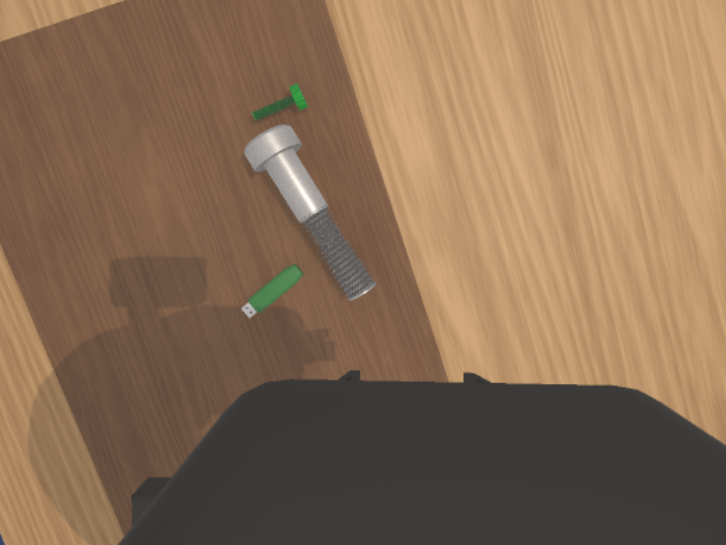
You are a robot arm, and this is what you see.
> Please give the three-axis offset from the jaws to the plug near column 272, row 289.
I can touch the plug near column 272, row 289 with my fingertips by moving 0.075 m left, 0.004 m up and 0.142 m forward.
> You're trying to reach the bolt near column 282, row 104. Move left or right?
Aligning the TCP with the bolt near column 282, row 104 requires a shift to the left.
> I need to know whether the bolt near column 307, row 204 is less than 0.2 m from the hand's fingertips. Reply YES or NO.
YES
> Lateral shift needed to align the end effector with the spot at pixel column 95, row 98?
Seen from the wrist camera, the spot at pixel column 95, row 98 is offset from the fingertips by 0.179 m left.
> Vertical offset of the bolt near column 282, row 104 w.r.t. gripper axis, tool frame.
To line the gripper up with the bolt near column 282, row 104 in its own frame, it must move 0.114 m up.
